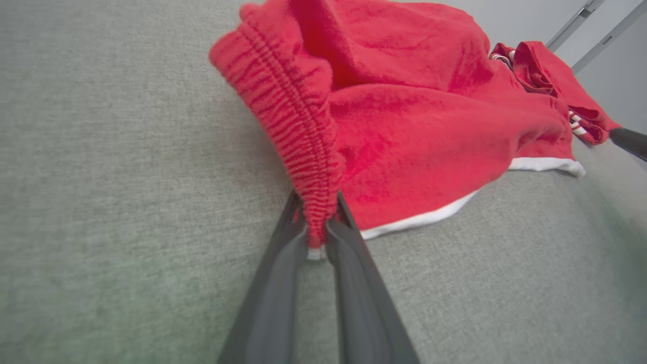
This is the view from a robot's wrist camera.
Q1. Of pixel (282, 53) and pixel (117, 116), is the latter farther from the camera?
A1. yes

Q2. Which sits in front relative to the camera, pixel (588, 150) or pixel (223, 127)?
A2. Pixel (223, 127), I think.

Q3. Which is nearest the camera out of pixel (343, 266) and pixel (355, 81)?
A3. Pixel (343, 266) sits closer.

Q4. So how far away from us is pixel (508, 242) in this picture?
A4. Roughly 14.5 cm from the viewpoint.

